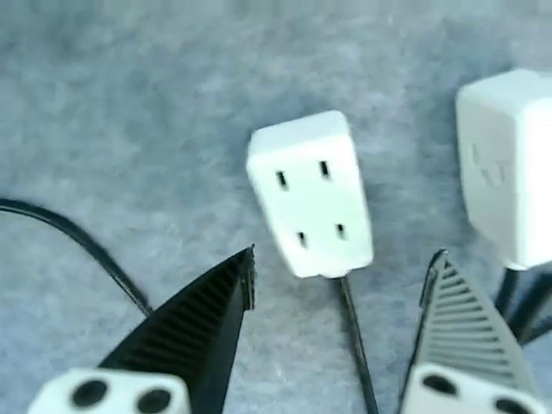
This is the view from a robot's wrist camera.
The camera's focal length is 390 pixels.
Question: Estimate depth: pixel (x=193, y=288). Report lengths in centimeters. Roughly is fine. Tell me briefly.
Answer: It's about 11 centimetres away.

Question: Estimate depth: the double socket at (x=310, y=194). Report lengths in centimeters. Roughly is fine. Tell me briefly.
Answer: It's about 12 centimetres away.

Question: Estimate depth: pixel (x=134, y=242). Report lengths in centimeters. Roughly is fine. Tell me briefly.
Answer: It's about 14 centimetres away.

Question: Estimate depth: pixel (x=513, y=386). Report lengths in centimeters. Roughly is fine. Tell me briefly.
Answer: It's about 8 centimetres away.

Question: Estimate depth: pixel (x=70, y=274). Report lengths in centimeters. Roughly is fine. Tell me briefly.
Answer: It's about 15 centimetres away.

